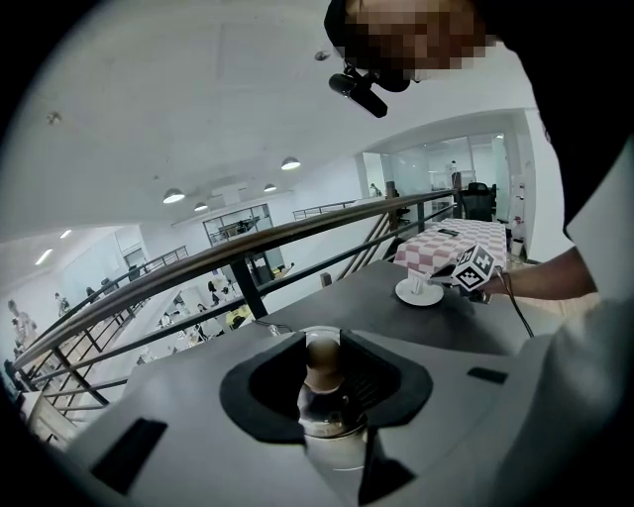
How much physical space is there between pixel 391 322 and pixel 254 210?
7044 mm

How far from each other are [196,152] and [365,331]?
5.045m

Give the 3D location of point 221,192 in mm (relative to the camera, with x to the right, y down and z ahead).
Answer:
(-3813, -2434, 4896)

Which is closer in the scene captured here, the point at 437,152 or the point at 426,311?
the point at 426,311

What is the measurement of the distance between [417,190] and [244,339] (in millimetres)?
5440

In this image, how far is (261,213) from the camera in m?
6.440

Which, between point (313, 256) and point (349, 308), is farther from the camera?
point (313, 256)

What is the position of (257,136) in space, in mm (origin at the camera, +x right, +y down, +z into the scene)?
(-1724, -3258, 3247)

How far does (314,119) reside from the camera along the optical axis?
3.168m

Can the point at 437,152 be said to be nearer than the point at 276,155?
Yes

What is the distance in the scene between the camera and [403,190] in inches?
172.91

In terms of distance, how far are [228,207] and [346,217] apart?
668.2 centimetres

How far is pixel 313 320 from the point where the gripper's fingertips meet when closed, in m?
0.362

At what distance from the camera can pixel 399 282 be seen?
0.497m

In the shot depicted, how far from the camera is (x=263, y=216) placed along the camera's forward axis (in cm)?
652.2

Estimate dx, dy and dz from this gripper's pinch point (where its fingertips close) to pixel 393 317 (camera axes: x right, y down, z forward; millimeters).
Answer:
(197, 120, 268)

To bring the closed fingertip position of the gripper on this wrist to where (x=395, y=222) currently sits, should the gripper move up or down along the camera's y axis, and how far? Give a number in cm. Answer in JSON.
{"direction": "up", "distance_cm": 83.1}

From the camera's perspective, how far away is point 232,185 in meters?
5.084

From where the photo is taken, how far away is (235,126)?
8.458ft

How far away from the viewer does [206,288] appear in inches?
231.74

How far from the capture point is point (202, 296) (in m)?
5.705

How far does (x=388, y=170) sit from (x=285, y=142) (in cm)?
339.4

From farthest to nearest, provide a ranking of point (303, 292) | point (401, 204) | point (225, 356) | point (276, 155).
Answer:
point (276, 155)
point (303, 292)
point (401, 204)
point (225, 356)

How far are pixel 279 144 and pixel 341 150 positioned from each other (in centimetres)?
198.9

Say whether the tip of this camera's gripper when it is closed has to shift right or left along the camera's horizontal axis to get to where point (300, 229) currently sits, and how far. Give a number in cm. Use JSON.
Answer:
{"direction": "left", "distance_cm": 8.9}

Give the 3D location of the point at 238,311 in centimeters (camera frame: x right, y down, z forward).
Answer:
(-283.4, 192.9, 460.5)

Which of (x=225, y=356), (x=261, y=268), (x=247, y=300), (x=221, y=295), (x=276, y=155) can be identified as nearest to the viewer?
(x=225, y=356)
